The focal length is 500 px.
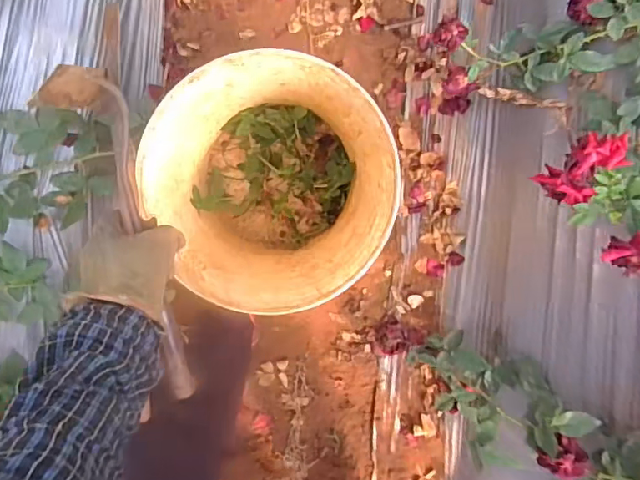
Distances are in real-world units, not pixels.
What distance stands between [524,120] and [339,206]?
32.0cm

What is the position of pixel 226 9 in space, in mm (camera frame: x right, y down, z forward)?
(-174, -426, 874)

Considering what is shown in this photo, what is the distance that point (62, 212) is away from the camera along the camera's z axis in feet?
2.438

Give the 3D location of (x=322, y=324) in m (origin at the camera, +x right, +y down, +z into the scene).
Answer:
(-0.002, 0.148, 0.952)

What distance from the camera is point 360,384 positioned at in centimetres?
96.6

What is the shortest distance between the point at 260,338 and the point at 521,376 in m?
0.425

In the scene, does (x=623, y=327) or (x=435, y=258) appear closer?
(x=623, y=327)

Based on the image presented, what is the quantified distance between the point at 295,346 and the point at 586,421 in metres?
0.452

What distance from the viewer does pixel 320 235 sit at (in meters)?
0.886

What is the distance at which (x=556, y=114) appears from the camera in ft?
2.518

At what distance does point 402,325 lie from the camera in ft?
3.085

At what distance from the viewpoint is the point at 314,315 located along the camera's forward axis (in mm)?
947

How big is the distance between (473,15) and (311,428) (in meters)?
0.792

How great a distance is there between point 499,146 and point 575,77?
0.483 ft

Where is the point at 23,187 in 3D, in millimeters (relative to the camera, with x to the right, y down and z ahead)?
(-445, -80, 708)

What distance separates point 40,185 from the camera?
2.365 ft

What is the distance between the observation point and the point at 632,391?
0.749 m

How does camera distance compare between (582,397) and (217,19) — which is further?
(217,19)

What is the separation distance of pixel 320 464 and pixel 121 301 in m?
0.696

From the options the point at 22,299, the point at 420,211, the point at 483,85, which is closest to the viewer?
the point at 22,299

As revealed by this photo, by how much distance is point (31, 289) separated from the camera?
2.409 feet

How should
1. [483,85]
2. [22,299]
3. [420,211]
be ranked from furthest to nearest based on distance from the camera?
[420,211] → [483,85] → [22,299]
